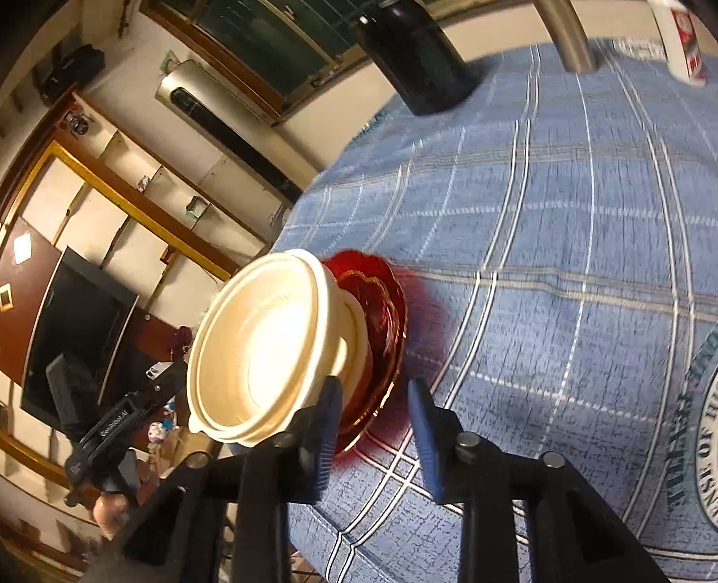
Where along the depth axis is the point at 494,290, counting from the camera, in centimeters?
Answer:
20.3 cm from the camera.
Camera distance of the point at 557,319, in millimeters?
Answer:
The camera is 158 mm from the point at 557,319.
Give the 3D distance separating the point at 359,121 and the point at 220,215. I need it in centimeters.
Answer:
About 118.9 cm.
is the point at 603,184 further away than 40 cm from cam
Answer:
no
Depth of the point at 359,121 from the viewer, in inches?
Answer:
It's 64.4 in away.
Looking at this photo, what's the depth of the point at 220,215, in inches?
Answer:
Depth: 76.7 in.
